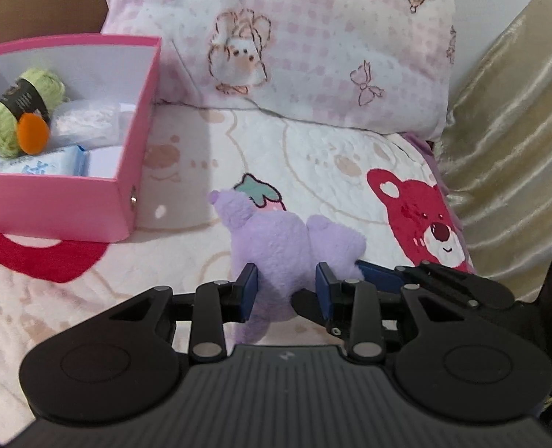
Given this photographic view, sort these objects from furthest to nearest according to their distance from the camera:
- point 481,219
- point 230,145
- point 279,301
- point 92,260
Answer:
1. point 481,219
2. point 230,145
3. point 92,260
4. point 279,301

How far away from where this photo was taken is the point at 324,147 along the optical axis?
15.61 inches

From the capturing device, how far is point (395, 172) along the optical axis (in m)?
0.430

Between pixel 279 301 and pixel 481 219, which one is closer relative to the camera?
pixel 279 301

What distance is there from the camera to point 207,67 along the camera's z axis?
0.312m

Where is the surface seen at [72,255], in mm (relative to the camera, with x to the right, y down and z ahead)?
(-202, 35, 215)

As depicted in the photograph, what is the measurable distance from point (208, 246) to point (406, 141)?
1.355 ft

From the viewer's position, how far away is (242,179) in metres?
0.324

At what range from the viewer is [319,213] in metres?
0.339

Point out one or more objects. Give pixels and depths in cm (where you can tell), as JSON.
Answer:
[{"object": "bedspread", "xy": [319, 157], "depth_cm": 38.4}, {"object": "pink checked pillow", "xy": [319, 55], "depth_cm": 34.3}, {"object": "purple plush toy", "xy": [278, 245], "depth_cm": 15.5}, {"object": "green yarn ball", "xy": [22, 105]}, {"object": "open pink box", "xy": [135, 127]}]

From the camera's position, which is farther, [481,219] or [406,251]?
[481,219]

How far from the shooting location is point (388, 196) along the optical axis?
1.292 ft

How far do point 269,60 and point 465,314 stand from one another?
1.231ft

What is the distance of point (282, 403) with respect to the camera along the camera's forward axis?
0.046m

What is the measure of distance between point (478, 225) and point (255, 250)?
0.740 meters

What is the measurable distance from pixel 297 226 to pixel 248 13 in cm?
32.3

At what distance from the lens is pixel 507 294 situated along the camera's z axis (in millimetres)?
134

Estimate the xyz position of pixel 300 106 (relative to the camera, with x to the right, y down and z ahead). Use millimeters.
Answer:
(37, -177, 387)
